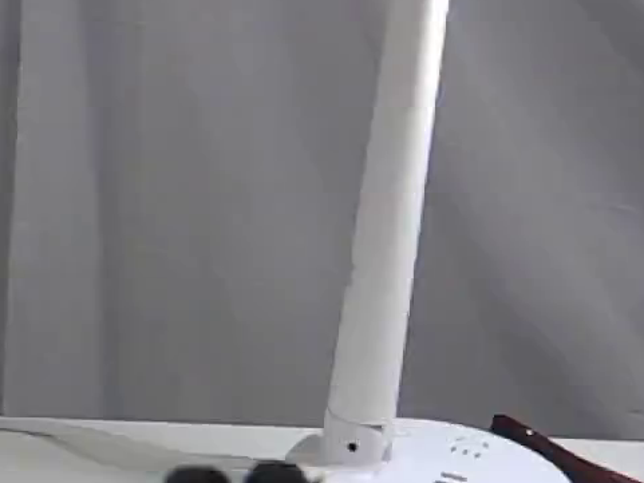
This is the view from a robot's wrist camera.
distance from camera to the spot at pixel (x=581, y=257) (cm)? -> 153.5 centimetres
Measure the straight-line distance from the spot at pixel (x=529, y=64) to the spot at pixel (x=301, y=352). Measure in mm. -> 442 millimetres
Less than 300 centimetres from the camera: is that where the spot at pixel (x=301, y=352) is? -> yes
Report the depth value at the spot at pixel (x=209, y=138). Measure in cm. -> 141.7 centimetres
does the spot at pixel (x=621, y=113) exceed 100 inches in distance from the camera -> no
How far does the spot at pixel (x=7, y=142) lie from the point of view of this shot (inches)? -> 55.1 inches
